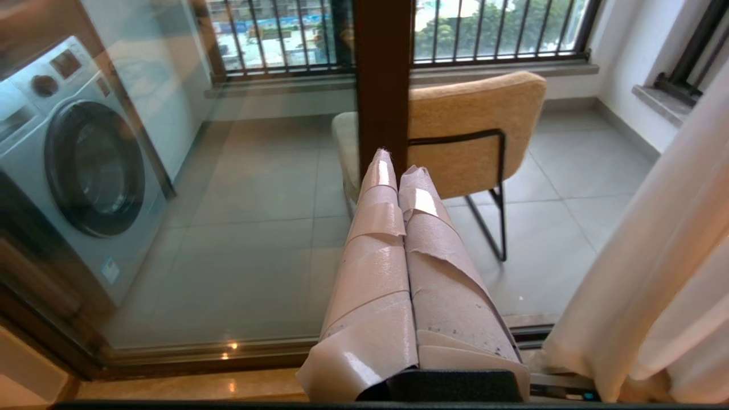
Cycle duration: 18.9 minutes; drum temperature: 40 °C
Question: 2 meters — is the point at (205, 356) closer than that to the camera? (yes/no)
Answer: Yes

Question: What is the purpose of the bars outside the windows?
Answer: The bars normally serve as a safety barrier to prevent people from falling out.

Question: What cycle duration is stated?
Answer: 18.9 minutes

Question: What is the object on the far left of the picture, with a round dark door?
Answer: It is a front-loading laundry machine, such as a washing machine.

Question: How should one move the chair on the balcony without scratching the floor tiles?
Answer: One should lift the chair clear of the floor rather than drag it.

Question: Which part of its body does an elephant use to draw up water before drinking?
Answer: An elephant uses its trunk to draw up water before squirting it into its mouth.

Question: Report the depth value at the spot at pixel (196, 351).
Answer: 1.149 meters

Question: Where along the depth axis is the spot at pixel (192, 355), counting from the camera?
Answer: 1.154 meters

